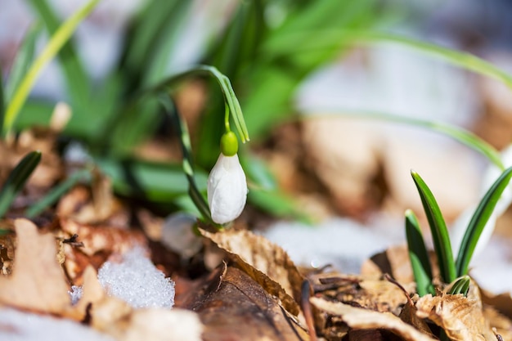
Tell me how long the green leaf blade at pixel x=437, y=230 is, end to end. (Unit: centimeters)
4.1 centimeters.

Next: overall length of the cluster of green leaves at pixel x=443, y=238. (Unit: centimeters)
5.4 centimeters.

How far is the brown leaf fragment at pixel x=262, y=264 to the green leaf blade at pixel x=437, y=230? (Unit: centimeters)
6.3 centimeters.

